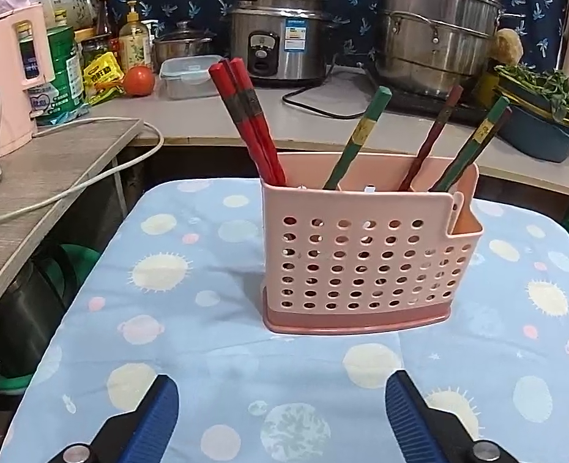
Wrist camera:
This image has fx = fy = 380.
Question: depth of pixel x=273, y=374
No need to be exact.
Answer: Approx. 0.29 meters

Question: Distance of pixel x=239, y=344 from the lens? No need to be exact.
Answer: Approx. 0.32 meters

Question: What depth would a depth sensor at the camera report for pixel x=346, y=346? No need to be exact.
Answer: Approx. 0.32 meters

